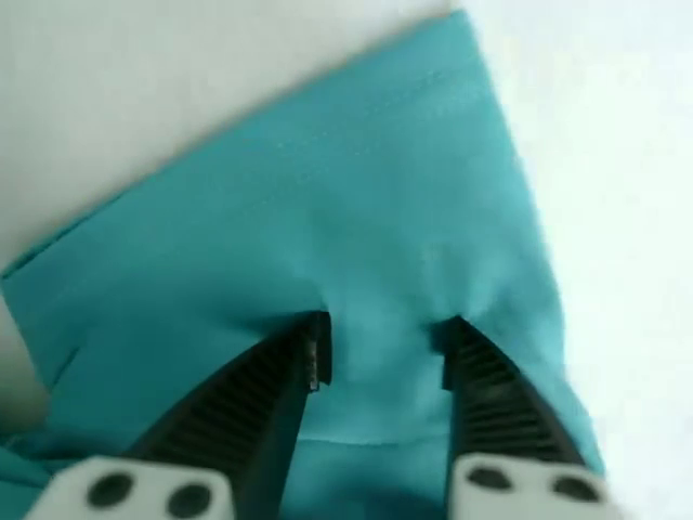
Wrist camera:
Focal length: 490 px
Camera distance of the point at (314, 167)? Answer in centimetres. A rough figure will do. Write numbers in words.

twelve centimetres

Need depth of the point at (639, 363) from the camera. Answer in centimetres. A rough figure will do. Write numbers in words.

fourteen centimetres

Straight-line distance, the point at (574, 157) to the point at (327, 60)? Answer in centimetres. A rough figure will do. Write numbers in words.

six centimetres

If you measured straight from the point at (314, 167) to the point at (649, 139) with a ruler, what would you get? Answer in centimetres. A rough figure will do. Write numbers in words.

eight centimetres

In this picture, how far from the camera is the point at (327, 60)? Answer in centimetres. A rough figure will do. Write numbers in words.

eleven centimetres

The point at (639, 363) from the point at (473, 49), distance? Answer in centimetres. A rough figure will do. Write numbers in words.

ten centimetres

